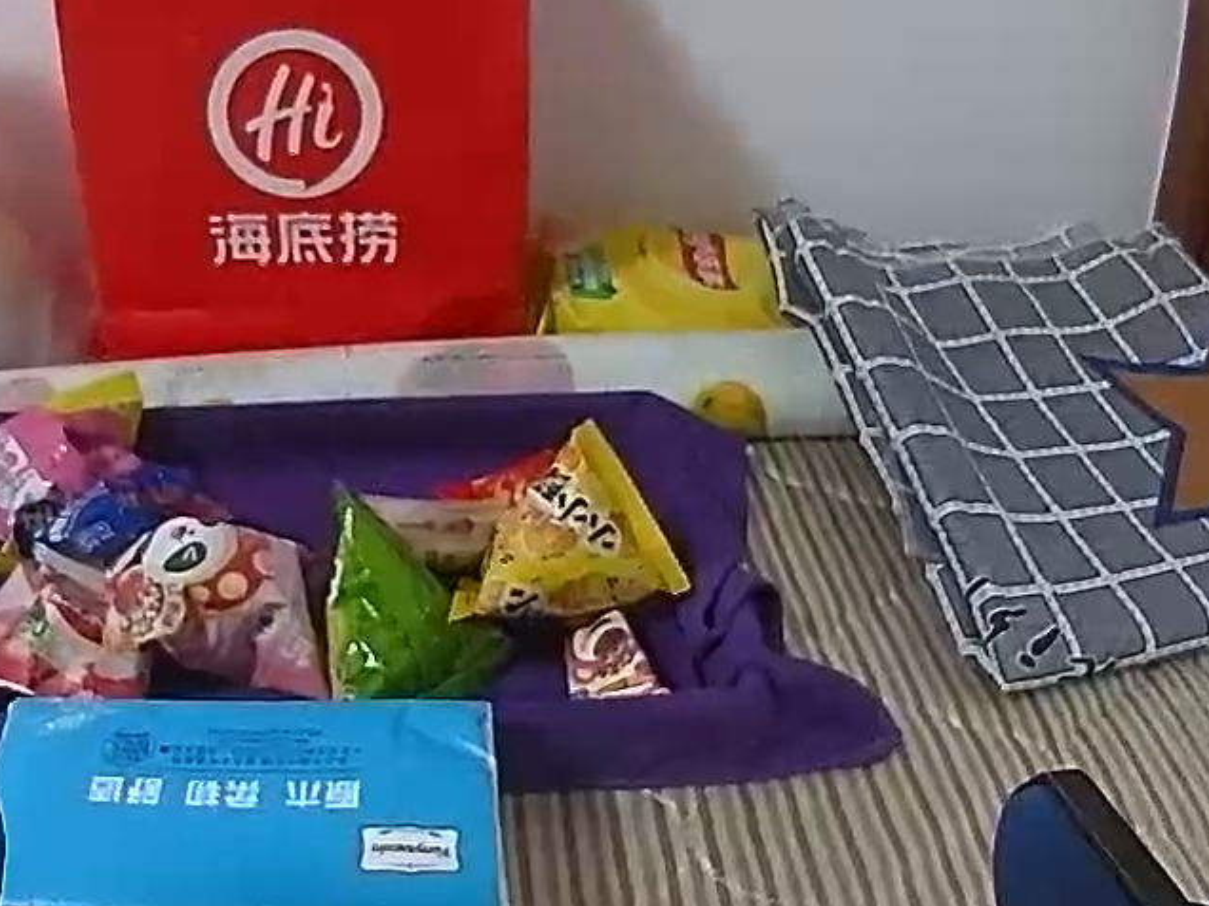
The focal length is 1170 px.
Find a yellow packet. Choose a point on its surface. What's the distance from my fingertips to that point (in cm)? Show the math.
Where the fingertips would meet: at (511, 761), depth ≈ 12.9 cm
Yellow packet: at (576, 547), depth ≈ 41.0 cm
Forward = object depth - fingertip depth = 41.0 - 12.9 = 28.1 cm
Right of the fingertips ≈ 2.5 cm
Down from the fingertips ≈ 0.2 cm
Straight-line distance = √(forward² + right² + down²) = √(28.1² + 2.5² + 0.2²) = 28.2 cm
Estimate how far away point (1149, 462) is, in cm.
50.9
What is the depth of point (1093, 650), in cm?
41.4
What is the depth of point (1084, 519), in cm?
47.5
